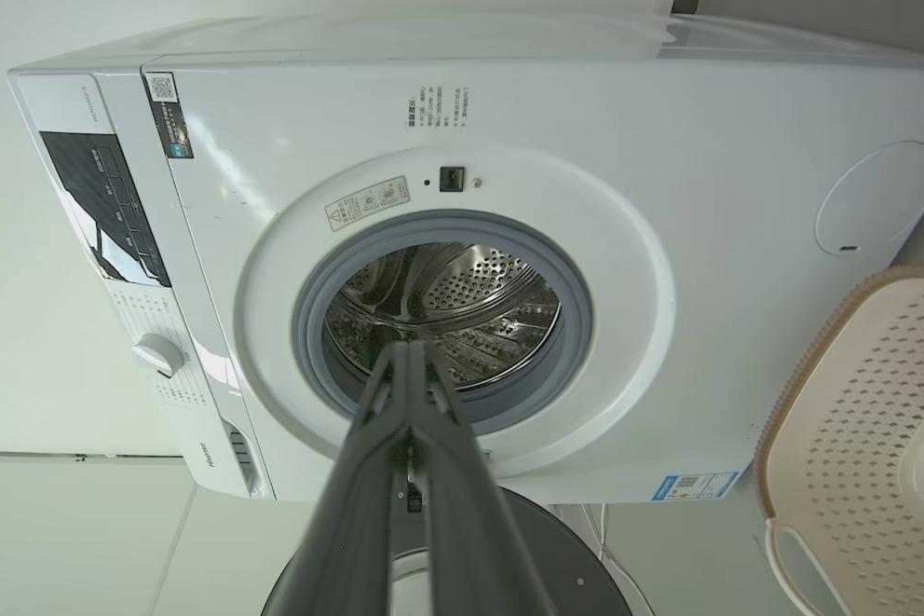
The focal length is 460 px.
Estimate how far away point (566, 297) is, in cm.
49.4
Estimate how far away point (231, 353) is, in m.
0.533
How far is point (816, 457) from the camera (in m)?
0.465
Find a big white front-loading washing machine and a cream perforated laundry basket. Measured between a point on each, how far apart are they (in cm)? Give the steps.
Big white front-loading washing machine: pixel (595, 197), depth ≈ 42.1 cm
Cream perforated laundry basket: pixel (860, 476), depth ≈ 46.1 cm
Difference in the image plane ≈ 41.0 cm
Depth difference = 46.1 - 42.1 = 4.0 cm
Total distance = √(difference in the image plane² + depth difference²) = √(41.0² + 4.0²) = 41.2 cm
